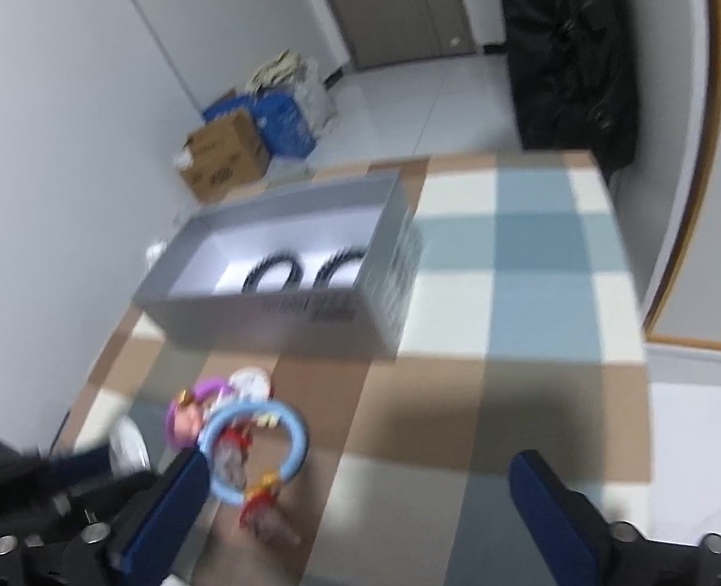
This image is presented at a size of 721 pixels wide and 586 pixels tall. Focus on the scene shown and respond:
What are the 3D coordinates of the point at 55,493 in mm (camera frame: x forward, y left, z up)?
(125, 161, -96)

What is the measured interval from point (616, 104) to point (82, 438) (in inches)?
25.87

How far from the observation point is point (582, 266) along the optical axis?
20.4cm

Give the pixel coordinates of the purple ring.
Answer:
(206, 394)

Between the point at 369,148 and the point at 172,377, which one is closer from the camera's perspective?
the point at 172,377

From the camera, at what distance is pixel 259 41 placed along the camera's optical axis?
153.9 cm

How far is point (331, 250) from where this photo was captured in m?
0.283

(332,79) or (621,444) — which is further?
(332,79)

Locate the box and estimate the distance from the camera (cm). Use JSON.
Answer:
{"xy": [291, 324], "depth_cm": 19.9}

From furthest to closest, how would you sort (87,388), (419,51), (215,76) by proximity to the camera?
1. (419,51)
2. (215,76)
3. (87,388)

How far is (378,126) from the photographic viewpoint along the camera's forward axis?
1.503 meters

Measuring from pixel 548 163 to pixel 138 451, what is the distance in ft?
1.165

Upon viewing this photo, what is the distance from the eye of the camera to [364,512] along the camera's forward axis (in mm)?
151

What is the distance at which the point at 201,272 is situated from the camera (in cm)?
30.0

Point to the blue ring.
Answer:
(297, 439)

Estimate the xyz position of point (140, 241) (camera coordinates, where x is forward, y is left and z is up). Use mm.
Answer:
(1074, 720, 191)

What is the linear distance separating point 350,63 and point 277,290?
2662 mm

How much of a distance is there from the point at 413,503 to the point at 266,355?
0.136 m

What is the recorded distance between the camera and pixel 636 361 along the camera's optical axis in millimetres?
152

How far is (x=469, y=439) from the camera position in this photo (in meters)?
0.160
